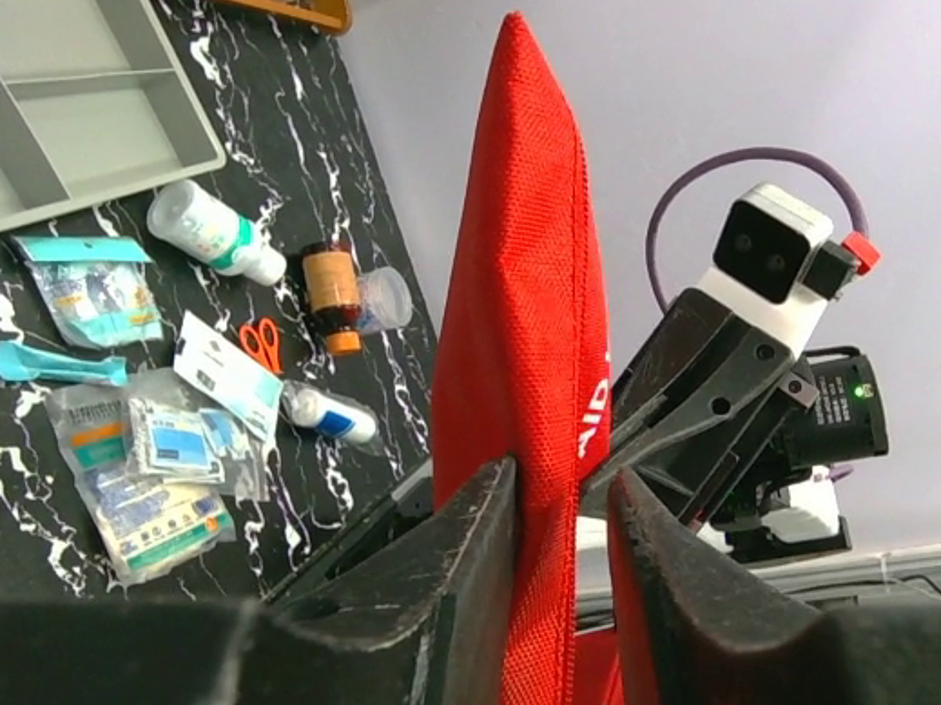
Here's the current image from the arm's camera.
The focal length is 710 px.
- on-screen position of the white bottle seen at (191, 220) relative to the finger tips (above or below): above
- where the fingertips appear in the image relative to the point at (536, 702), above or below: above
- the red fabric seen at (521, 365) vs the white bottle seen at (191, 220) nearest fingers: the red fabric
